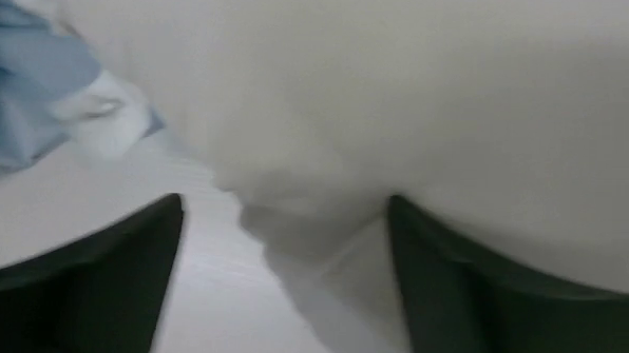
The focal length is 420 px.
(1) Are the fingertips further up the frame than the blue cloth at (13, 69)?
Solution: No
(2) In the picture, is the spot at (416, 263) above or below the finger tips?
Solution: Below
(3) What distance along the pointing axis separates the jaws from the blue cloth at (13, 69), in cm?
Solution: 16 centimeters
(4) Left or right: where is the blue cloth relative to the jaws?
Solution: Left
